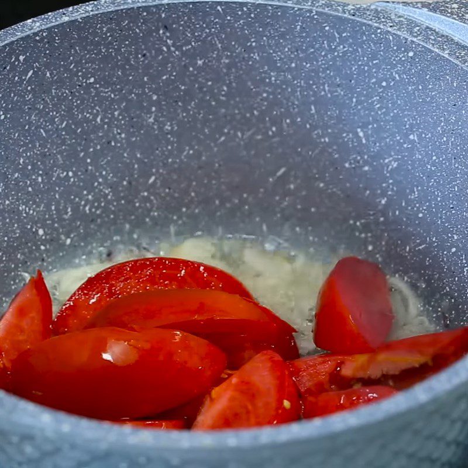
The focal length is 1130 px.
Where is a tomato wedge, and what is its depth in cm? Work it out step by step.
Position in the image: (117, 371)
Edges: (11, 376), (224, 367)
Apparent span = sqrt((224 - 11)^2 + (376 - 367)^2) = 213 px
Real span ≈ 6.5 cm
Depth = focal length * real span / apparent span = 1130 * 6.5 / 213 = 34.5 cm
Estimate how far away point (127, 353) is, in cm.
34.2
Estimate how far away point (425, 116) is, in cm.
42.8
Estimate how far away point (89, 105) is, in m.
0.45
